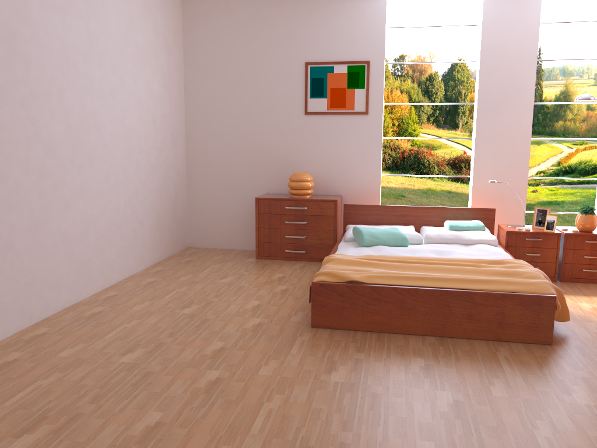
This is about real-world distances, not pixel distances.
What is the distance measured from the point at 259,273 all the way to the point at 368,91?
6.89 ft

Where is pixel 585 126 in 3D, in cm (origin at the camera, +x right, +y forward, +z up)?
(359, 648, 122)

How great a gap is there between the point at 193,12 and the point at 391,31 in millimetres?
2866

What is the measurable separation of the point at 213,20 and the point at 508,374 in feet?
14.3

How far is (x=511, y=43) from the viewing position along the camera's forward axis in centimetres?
483

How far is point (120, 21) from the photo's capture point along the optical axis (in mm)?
4185

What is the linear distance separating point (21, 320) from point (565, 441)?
300 cm

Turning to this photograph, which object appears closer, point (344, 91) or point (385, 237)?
point (385, 237)

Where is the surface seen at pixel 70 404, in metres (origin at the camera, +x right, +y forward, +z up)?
(-1.01, 2.29, -0.80)

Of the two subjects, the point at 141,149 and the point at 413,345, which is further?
the point at 141,149

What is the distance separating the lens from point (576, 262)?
172 inches

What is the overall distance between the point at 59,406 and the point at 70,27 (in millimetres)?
2558

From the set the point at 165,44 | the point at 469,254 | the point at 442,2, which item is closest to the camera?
the point at 469,254

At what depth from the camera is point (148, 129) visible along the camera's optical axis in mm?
4721

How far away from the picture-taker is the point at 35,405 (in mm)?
2282

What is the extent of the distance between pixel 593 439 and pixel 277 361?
1.47 metres

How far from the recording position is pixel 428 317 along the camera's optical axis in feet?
10.3

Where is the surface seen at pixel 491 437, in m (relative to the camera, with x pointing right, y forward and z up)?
(0.77, 2.06, -0.85)

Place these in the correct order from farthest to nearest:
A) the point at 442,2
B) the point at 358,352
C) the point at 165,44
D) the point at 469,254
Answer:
the point at 442,2 → the point at 165,44 → the point at 469,254 → the point at 358,352

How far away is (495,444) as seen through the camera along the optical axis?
2.02 m

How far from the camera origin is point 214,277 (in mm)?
4473

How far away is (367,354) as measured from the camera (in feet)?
9.40
